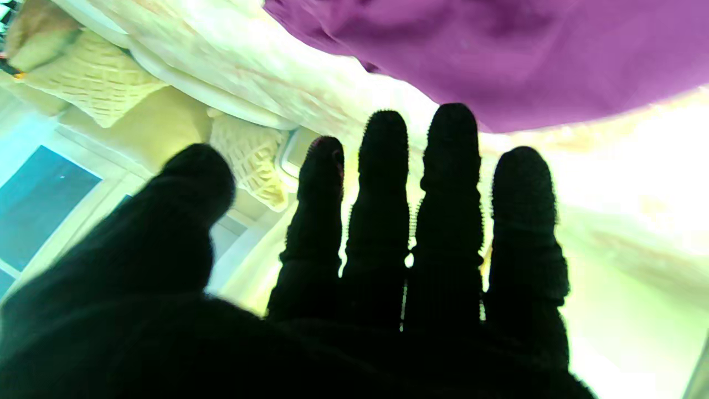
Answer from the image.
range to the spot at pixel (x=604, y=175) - 21.5 cm
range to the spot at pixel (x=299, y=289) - 9.6 cm
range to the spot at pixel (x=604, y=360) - 44.3 cm
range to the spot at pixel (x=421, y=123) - 29.4 cm
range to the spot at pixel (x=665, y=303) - 41.5 cm
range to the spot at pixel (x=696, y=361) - 40.3 cm
